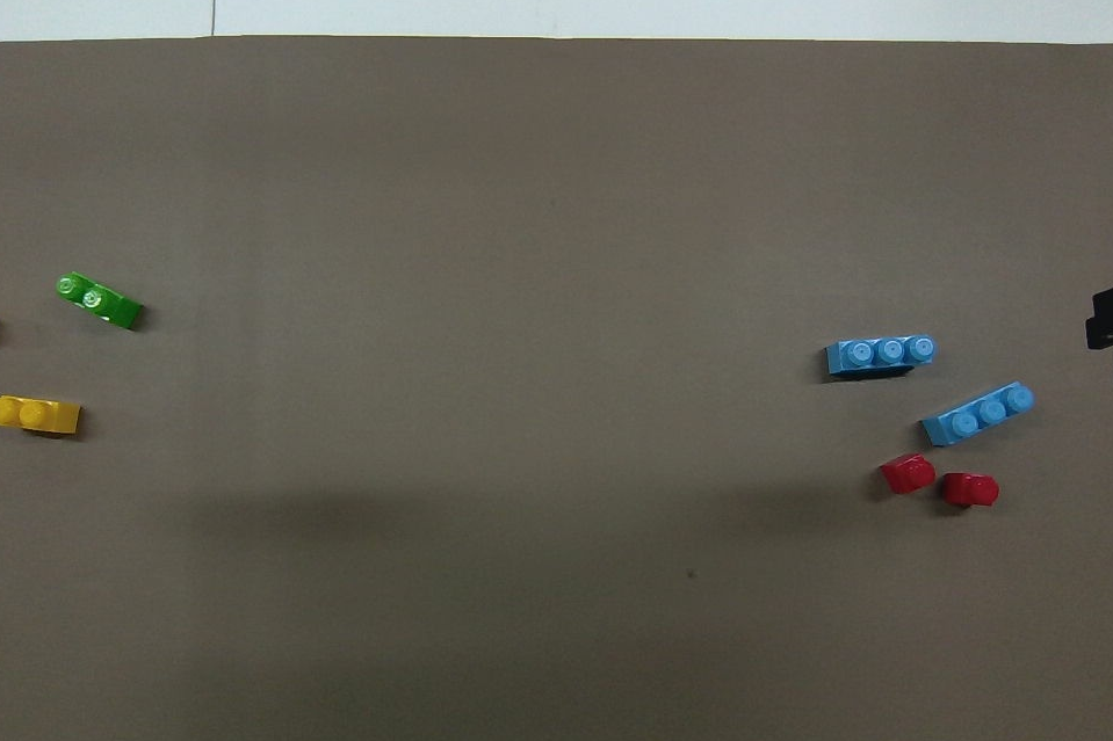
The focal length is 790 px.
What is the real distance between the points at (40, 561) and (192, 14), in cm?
62.8
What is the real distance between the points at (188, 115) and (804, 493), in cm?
79.2
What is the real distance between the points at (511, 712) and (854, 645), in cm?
36.2
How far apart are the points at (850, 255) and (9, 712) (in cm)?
100.5
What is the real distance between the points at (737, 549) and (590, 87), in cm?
53.3
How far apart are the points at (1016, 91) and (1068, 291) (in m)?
0.233
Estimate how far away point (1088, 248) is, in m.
0.877
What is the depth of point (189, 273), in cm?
87.1
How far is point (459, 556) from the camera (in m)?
0.838
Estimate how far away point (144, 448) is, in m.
0.845
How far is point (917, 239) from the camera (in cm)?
87.6
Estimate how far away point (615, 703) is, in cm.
81.8
